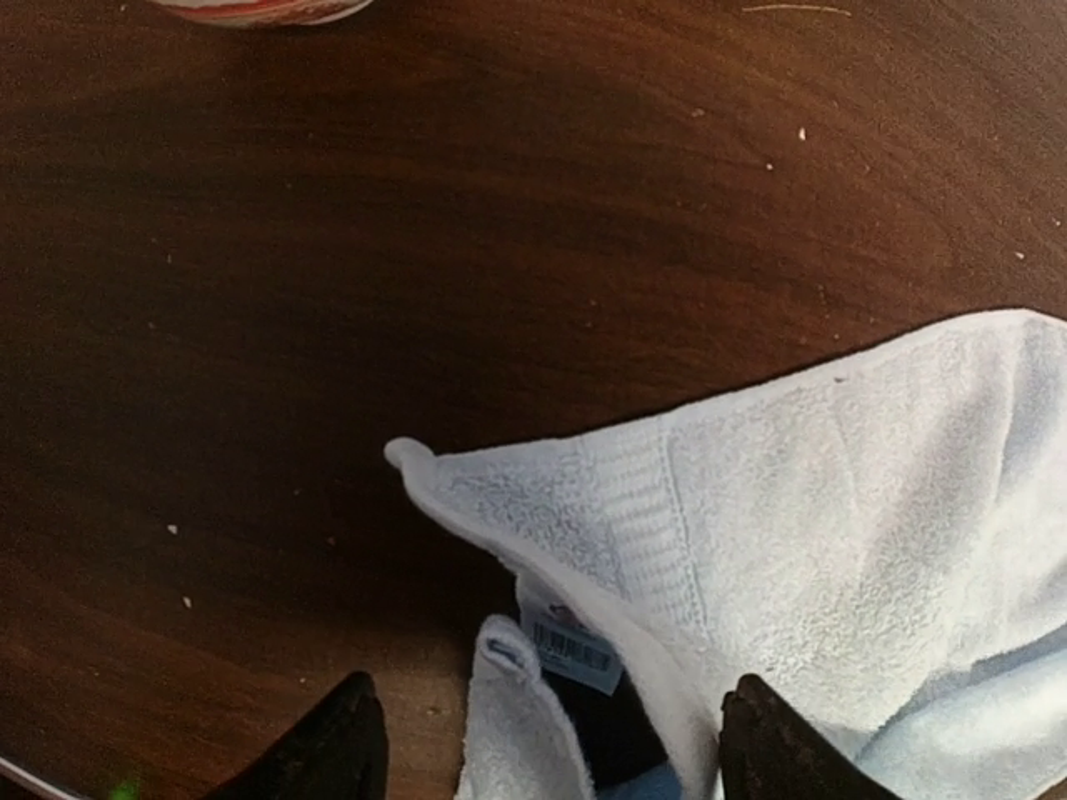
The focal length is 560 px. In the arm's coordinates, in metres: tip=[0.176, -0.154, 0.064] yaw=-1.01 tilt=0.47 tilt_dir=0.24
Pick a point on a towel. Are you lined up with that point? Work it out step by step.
Towel: pixel (842, 529)
Where the gripper would land: (520, 613)
Offset right in the image ~ 0.104 m
Offset up in the image ~ 0.019 m
Image right, in the arm's axes = (cos(yaw), sin(yaw)) = (cos(-1.01), sin(-1.01)) = (0.532, -0.847)
Image up, in the arm's axes = (-sin(yaw), cos(yaw)) = (0.847, 0.532)
Move = offset right * image right + offset up * image up = 0.104 * (0.532, -0.847) + 0.019 * (0.847, 0.532) = (0.071, -0.078) m
Target = tip + move = (0.176, -0.154) + (0.071, -0.078) = (0.247, -0.232) m
Length of the move = sqrt(0.071**2 + (-0.078)**2) = 0.105 m
Lined up (within 0.02 m)? 0.105 >= 0.02, so no
